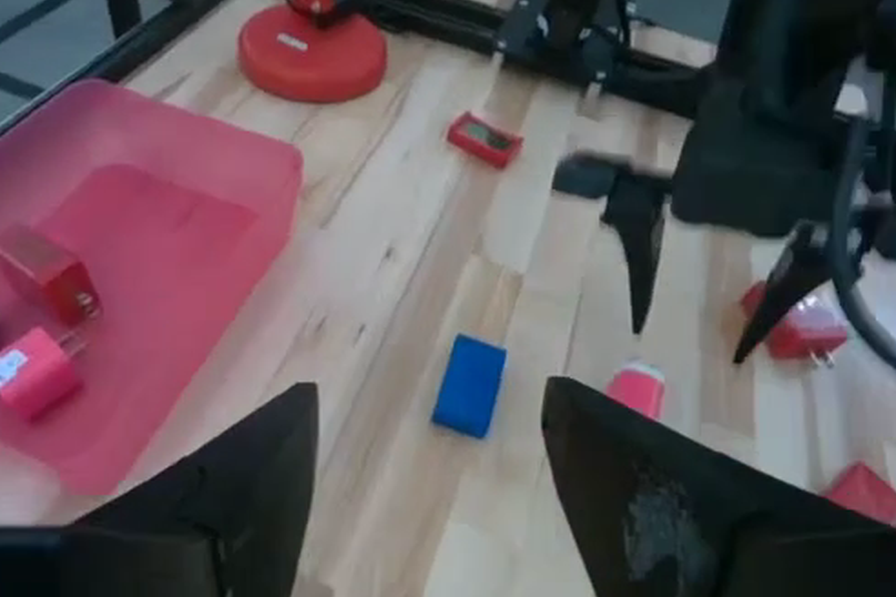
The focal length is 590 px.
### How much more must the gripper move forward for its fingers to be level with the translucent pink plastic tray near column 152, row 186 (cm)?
Still 37.9 cm.

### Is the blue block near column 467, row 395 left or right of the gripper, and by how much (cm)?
About 4.1 cm right, I think.

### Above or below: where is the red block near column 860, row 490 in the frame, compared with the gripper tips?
The red block near column 860, row 490 appears below the gripper tips in the frame.

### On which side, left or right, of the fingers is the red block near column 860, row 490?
Right for the red block near column 860, row 490.

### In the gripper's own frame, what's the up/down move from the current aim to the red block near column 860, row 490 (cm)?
Approximately 17.9 cm down.

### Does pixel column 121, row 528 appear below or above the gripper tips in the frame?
Pixel column 121, row 528 appears below the gripper tips in the frame.

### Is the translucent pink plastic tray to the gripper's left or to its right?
Pretty sure it's left.

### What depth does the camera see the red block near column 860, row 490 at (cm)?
Estimated at 36.6 cm.

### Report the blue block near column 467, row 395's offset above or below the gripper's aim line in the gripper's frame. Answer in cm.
It's 12.6 cm down.

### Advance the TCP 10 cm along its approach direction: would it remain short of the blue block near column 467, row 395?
Yes.

